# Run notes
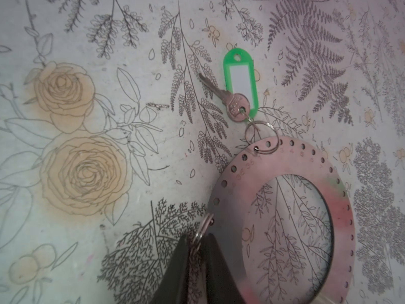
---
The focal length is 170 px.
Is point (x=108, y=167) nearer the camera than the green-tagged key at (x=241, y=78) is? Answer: Yes
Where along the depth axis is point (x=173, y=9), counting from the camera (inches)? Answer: 4.3 inches
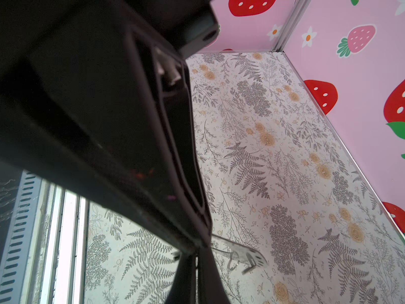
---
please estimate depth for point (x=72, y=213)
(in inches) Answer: 13.5 inches
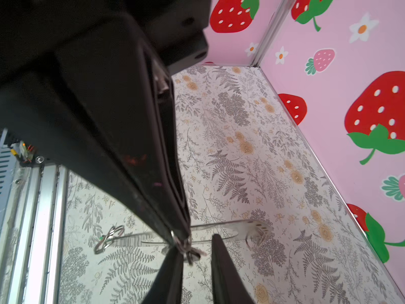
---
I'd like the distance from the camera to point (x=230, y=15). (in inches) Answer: 24.3 inches
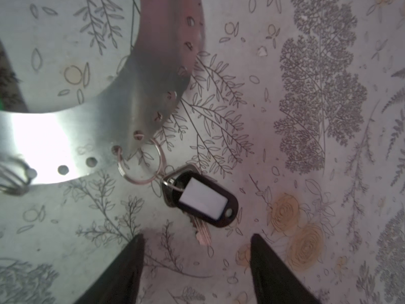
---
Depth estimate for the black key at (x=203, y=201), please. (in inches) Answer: 4.1 inches
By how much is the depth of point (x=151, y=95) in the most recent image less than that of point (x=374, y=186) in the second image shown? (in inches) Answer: 16.5 inches
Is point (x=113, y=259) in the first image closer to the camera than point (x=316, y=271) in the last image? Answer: Yes
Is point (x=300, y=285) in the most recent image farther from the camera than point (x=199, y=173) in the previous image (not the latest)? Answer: No
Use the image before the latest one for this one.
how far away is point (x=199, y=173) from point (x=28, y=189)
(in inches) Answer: 14.4 inches
